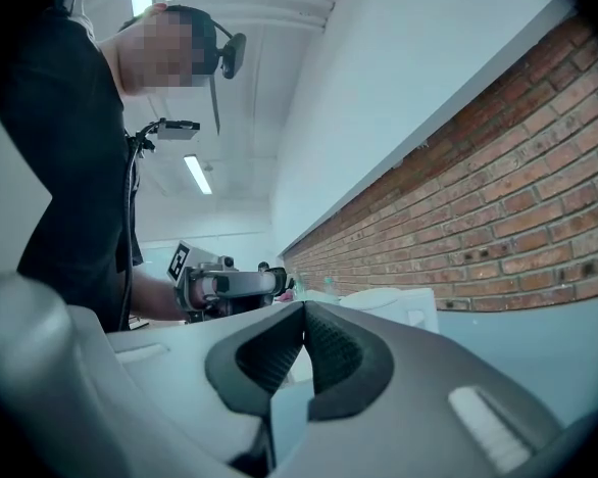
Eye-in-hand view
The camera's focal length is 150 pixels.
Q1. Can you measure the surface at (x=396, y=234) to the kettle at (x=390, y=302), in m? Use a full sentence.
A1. The real-world distance between the surface at (x=396, y=234) and the kettle at (x=390, y=302) is approximately 0.549 m.

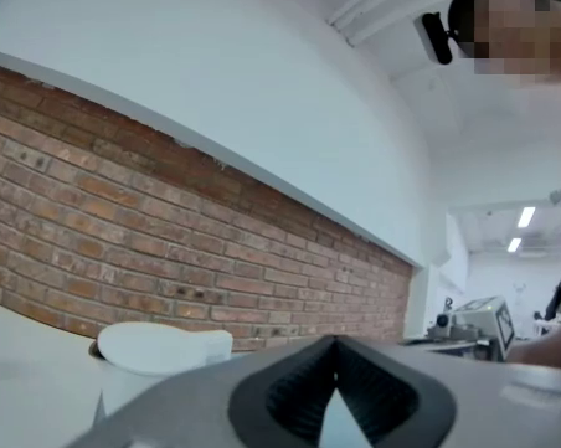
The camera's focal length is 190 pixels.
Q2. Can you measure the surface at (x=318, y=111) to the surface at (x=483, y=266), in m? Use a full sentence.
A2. The real-world distance between the surface at (x=318, y=111) and the surface at (x=483, y=266) is approximately 6.530 m.

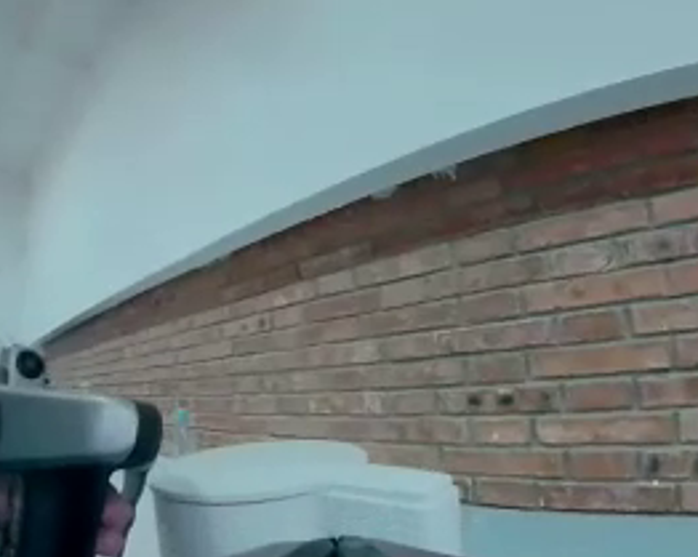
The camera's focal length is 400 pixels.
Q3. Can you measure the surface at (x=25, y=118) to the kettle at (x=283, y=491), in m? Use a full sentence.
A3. The real-world distance between the surface at (x=25, y=118) and the kettle at (x=283, y=491) is approximately 3.529 m.

